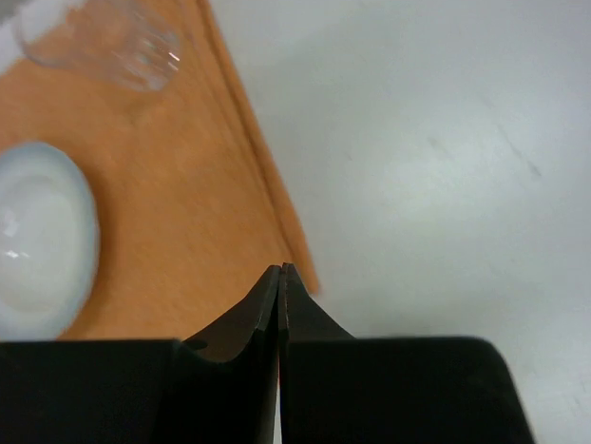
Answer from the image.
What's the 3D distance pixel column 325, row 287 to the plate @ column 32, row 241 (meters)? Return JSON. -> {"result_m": 0.288}
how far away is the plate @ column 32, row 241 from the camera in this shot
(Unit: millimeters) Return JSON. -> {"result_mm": 356}
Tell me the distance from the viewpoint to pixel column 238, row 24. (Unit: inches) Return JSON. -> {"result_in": 12.2}
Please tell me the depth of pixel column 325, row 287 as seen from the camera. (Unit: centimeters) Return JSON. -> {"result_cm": 27.1}
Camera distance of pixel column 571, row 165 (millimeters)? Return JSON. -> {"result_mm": 226}
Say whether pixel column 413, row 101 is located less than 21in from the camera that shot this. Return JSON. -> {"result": true}
